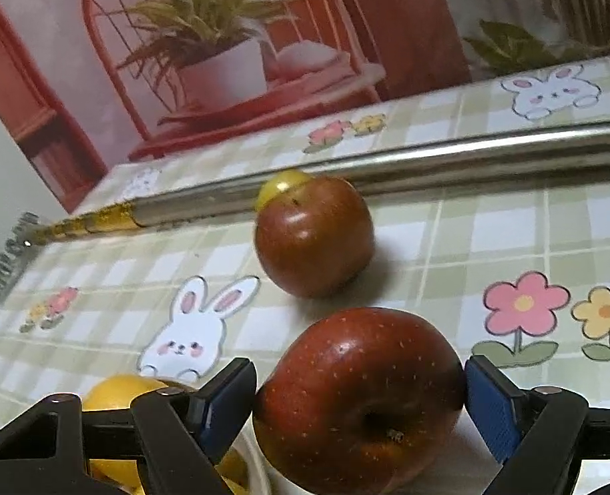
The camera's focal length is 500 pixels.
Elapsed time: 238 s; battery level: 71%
Prompt: Compute the norm of the vector from the spot at pixel x=510, y=429 to the dark red apple at x=359, y=401.
Response: 4.1 cm

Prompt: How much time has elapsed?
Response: The elapsed time is 238 s.

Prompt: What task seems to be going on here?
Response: The gripper seems to be picking up or moving fruit on the table.

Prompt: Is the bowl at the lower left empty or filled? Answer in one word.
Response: Filled

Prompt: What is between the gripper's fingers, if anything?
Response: A large dark red apple is between the gripper's fingers.

